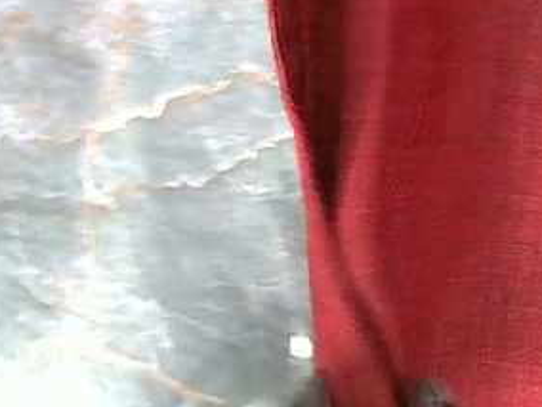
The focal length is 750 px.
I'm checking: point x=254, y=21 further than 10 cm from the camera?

yep

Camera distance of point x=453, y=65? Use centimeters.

14.9

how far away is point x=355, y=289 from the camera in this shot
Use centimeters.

16.6

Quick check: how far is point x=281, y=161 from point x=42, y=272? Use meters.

0.129

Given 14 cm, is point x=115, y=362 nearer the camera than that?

nope

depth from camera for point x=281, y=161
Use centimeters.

19.5

